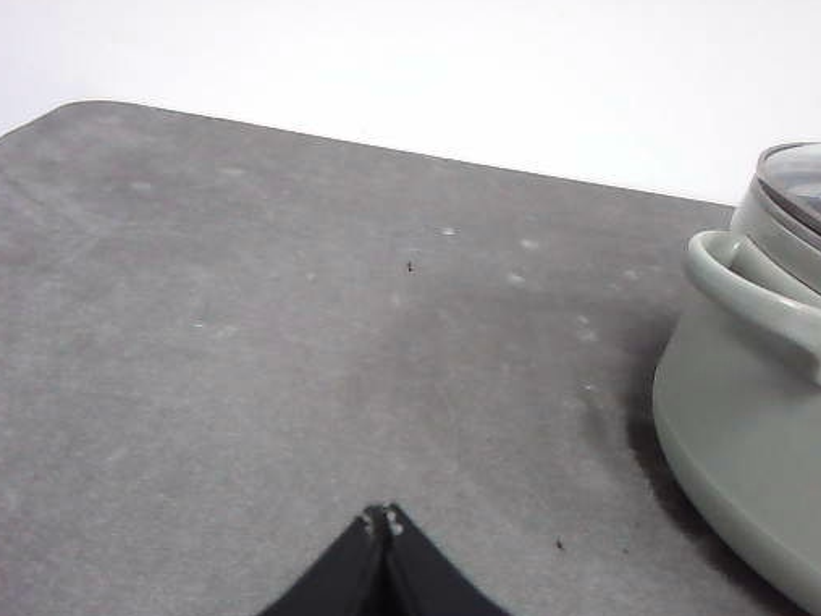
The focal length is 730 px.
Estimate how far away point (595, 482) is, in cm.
34.4
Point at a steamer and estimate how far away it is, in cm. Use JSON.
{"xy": [773, 463], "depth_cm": 27.2}
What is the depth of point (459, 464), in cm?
34.1
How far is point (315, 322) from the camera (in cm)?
43.1
